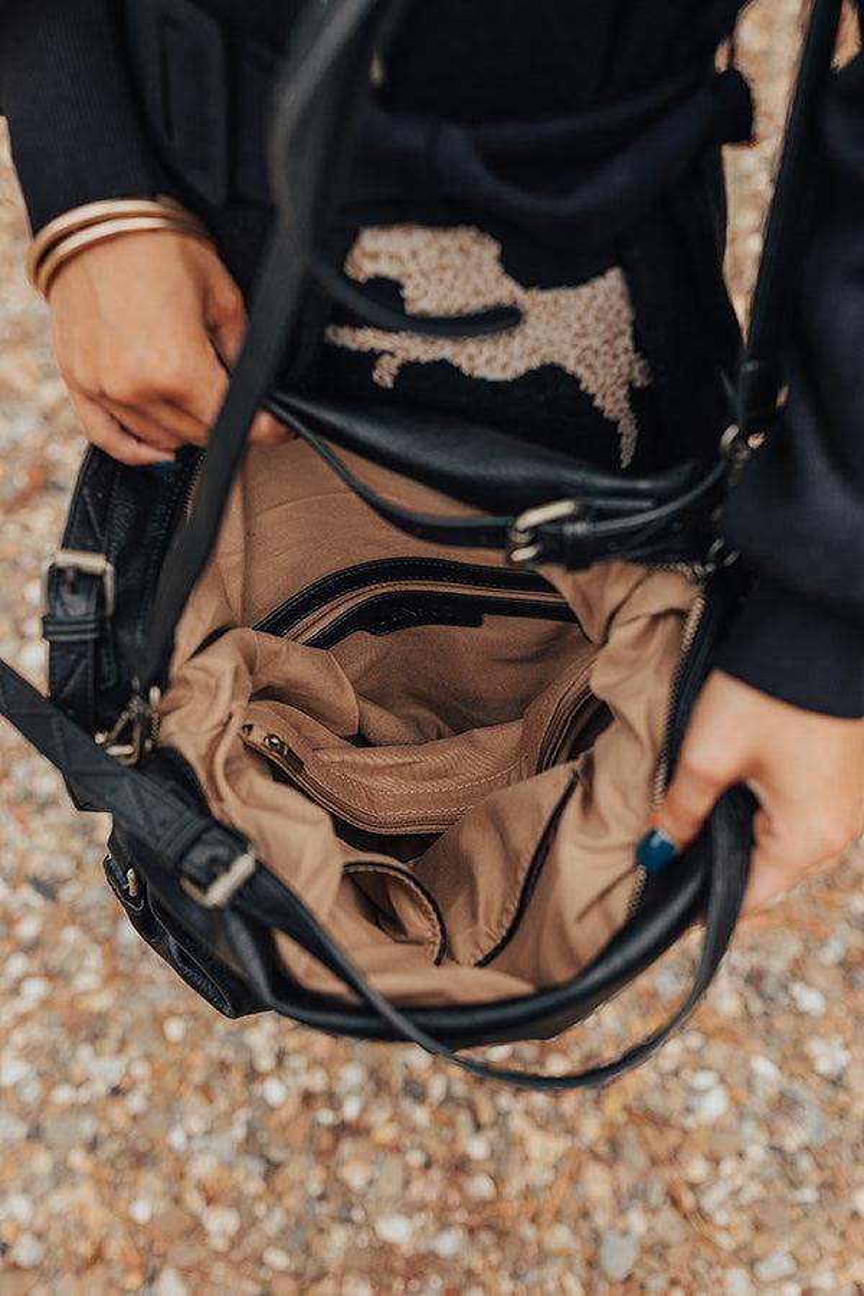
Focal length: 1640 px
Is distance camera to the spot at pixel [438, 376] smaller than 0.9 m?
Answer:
Yes
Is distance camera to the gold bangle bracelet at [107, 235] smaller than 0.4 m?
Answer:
No
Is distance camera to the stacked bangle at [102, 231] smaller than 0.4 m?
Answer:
No
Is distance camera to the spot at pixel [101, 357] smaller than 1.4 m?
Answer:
Yes
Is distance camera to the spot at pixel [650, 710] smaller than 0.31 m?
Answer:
No
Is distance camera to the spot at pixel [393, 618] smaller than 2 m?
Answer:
Yes
